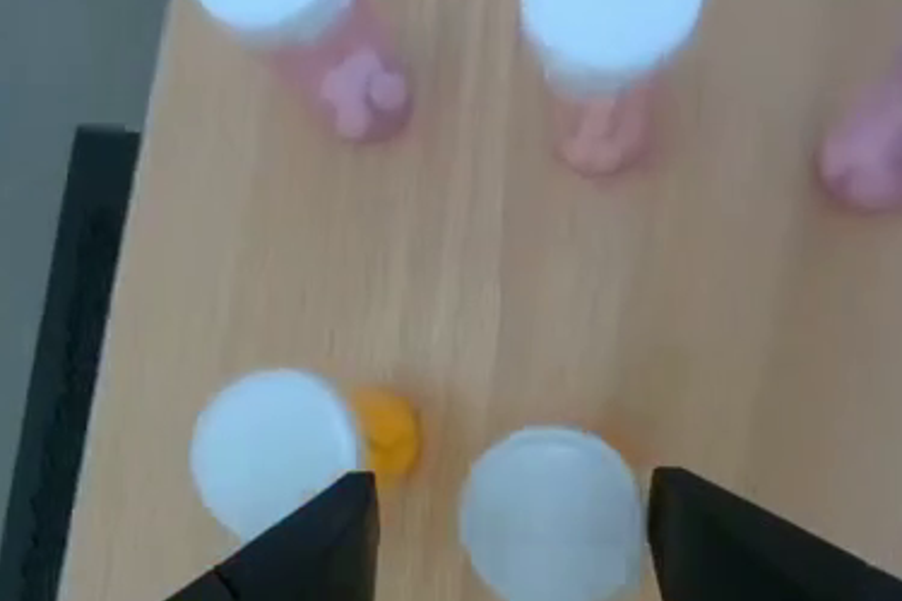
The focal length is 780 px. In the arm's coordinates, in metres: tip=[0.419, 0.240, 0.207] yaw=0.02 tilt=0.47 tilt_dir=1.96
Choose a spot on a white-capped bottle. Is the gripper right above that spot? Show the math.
White-capped bottle: at (554, 515)
Spot straight below the gripper: (513, 506)
Offset right in the image ≈ 0.006 m
Offset up in the image ≈ -0.001 m
Image right, in the arm's axes = (cos(yaw), sin(yaw)) = (cos(0.02), sin(0.02)) = (1.000, 0.020)
Image up, in the arm's axes = (-sin(yaw), cos(yaw)) = (-0.020, 1.000)
Move = offset right × image right + offset up × image up = 0.006 × (1.000, 0.020) + (-0.001) × (-0.020, 1.000) = (0.006, -0.001) m
Goal = tip + move = (0.419, 0.240) + (0.006, -0.001) = (0.425, 0.239) m
Distance to move = √(0.006² + (-0.001)²) = 0.006 m
Lined up (within 0.02 m)? 0.006 < 0.02, so yes
